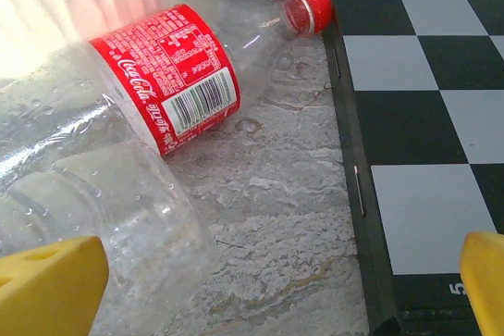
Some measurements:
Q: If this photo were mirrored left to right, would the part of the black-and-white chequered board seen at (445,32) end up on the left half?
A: Yes.
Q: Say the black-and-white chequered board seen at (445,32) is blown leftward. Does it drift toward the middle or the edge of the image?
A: The middle.
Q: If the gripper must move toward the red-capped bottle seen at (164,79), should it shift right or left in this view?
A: Left.
